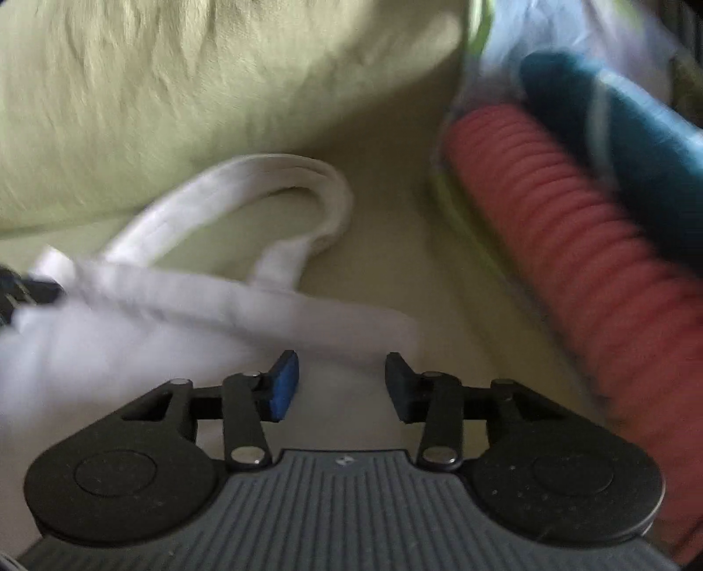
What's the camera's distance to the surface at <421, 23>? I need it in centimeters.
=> 24.1 cm
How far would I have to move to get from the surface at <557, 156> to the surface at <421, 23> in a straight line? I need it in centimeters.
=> 18.7 cm
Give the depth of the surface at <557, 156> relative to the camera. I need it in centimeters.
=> 20.6 cm
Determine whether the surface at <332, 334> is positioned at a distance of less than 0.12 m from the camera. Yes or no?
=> no
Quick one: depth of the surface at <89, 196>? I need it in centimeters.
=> 30.5 cm
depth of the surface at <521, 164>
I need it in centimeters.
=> 22.3 cm
